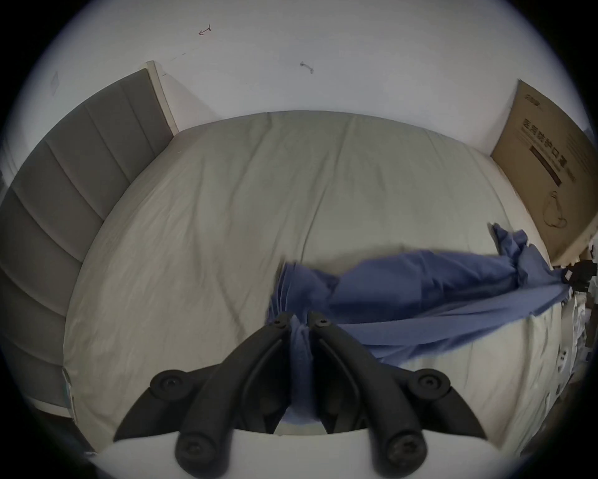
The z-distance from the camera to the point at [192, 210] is 27.2 centimetres.
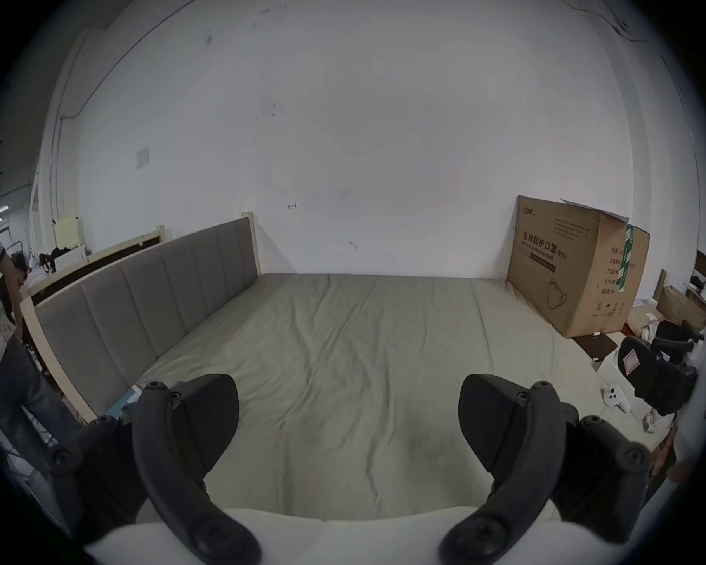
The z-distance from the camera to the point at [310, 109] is 90.3 centimetres.
